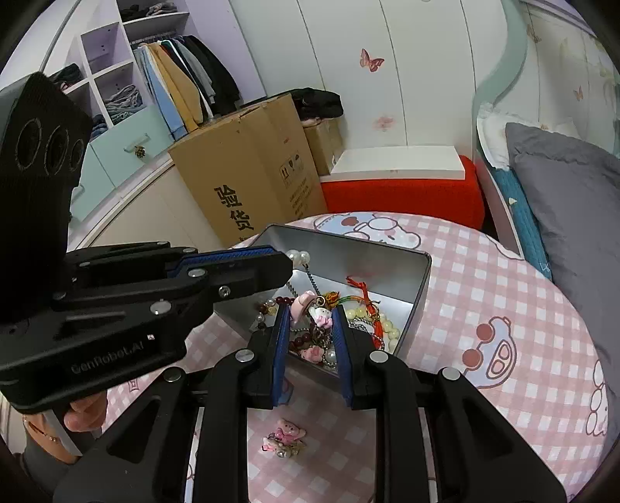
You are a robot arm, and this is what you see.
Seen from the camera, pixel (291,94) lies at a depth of 787mm.
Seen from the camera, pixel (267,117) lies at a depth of 676mm.
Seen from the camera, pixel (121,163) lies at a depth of 695mm.
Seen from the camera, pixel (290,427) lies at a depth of 139mm.
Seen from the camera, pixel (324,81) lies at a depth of 1006mm.
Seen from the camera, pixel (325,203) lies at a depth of 1111mm.
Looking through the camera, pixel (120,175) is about 703mm away.
